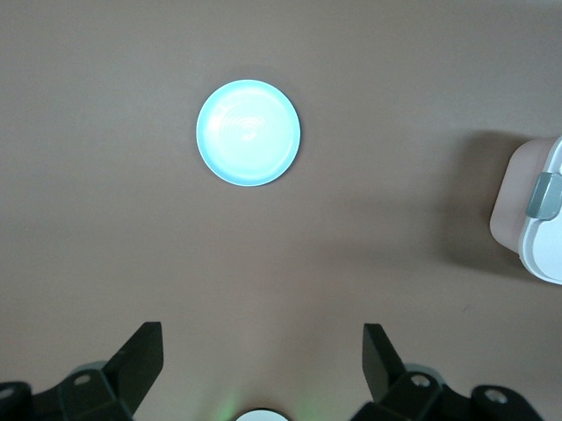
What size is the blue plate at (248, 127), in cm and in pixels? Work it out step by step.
Actual size ≈ 18.4 cm
Opposite edges: (248, 80), (248, 186)
Size in the image = 186 - 80 = 106 px
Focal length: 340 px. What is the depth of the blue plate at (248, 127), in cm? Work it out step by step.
Distance from the camera = focal length * actual size / size in the image = 340 * 18.4 / 106 = 59.0 cm
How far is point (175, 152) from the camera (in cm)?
62.6
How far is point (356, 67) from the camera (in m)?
0.587
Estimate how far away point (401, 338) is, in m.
0.677
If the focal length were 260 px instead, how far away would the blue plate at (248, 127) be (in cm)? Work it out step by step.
Distance from the camera = focal length * actual size / size in the image = 260 * 18.4 / 106 = 45.1 cm
